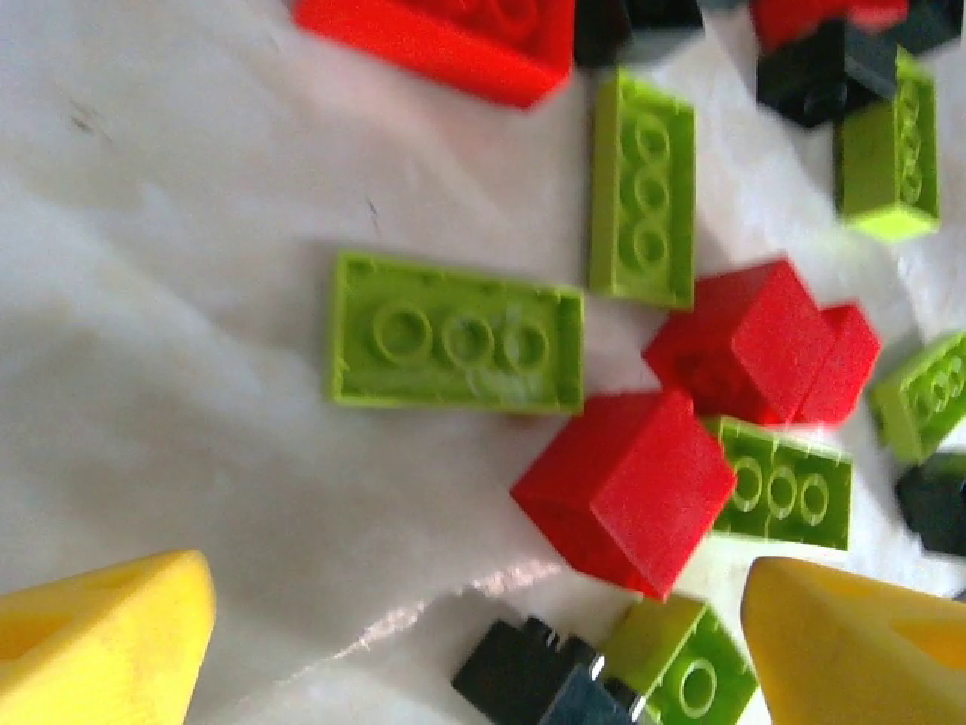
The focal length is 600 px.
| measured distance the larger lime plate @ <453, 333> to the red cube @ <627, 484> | 2 inches |
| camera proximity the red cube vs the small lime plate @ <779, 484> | The red cube |
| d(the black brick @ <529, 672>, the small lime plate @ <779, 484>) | 4 inches |
